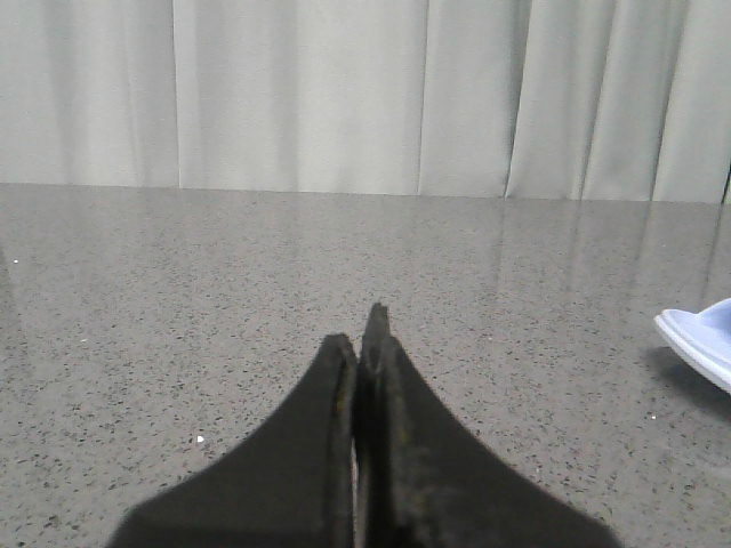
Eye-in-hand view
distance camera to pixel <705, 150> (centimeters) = 73.4
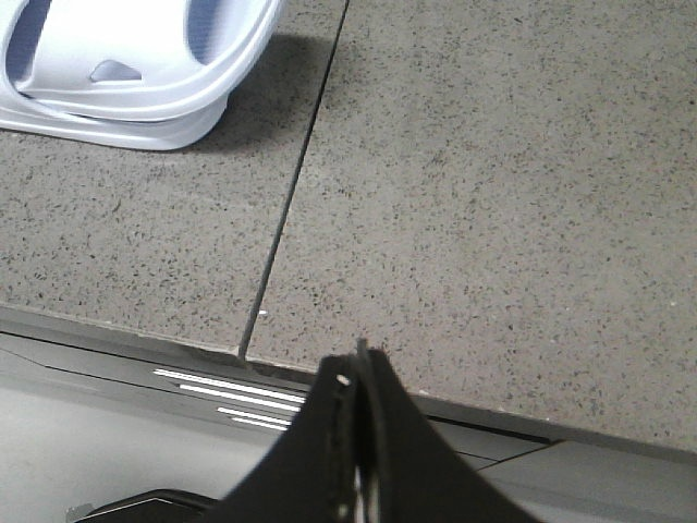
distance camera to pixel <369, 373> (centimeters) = 10.2
